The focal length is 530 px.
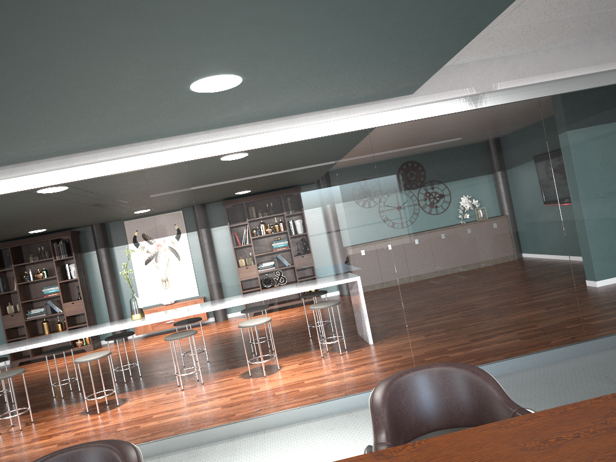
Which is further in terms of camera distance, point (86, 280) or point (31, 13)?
point (86, 280)

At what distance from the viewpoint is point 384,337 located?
3699 millimetres

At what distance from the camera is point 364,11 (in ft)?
6.54

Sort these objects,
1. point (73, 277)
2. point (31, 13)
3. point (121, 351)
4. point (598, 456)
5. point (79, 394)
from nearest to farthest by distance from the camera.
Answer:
point (598, 456)
point (31, 13)
point (79, 394)
point (121, 351)
point (73, 277)

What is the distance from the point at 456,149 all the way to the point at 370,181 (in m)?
0.66

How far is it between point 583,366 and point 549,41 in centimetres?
220

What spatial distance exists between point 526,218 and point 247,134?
2057 millimetres

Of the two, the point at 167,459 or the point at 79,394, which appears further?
the point at 79,394

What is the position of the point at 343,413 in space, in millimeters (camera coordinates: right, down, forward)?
(239, 1238, 3619)

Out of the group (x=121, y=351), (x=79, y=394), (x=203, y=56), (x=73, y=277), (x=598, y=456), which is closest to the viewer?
(x=598, y=456)

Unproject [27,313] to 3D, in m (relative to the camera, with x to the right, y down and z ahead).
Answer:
(-4.55, 1.34, 8.66)

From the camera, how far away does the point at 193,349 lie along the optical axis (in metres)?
3.58

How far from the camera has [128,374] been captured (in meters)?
6.27

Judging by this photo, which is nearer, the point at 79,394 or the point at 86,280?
the point at 79,394

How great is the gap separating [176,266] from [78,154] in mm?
947

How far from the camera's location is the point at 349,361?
3.67 m

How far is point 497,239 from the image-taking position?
379cm

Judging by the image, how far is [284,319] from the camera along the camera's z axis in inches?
143

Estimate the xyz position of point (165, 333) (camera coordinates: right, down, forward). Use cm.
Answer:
(-239, 173, 897)

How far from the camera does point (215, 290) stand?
359 centimetres

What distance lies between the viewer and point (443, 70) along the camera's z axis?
3.67 metres

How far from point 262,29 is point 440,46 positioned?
1.07 m

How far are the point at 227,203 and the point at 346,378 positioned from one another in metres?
1.45
